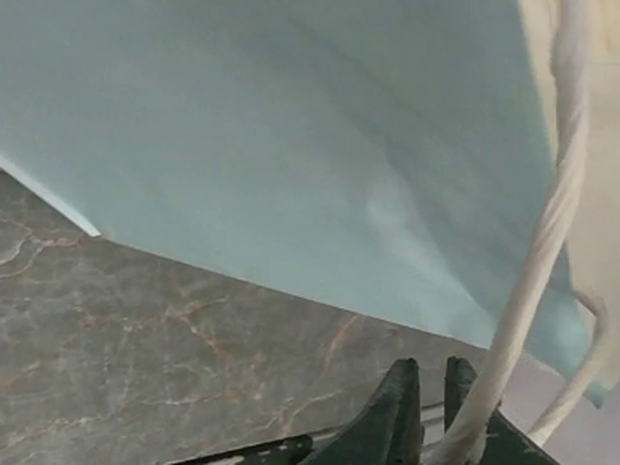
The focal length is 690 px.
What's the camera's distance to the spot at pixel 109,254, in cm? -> 38.2
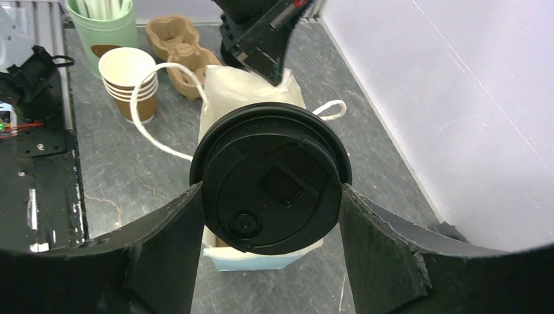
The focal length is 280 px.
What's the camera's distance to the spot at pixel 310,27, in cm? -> 88.4
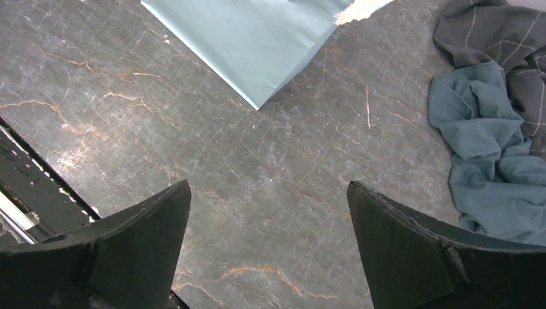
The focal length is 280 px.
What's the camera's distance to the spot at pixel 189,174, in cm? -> 37.1
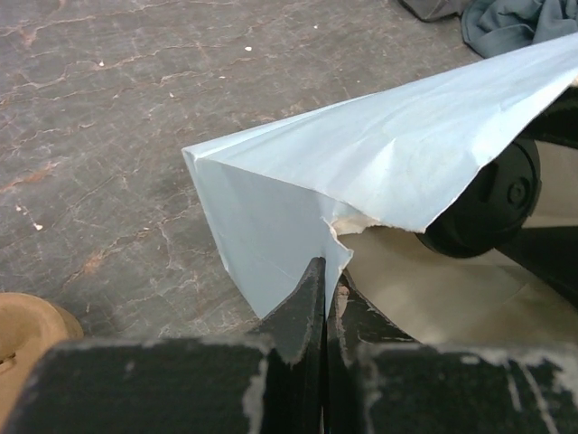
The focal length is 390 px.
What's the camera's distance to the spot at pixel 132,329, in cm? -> 33.0
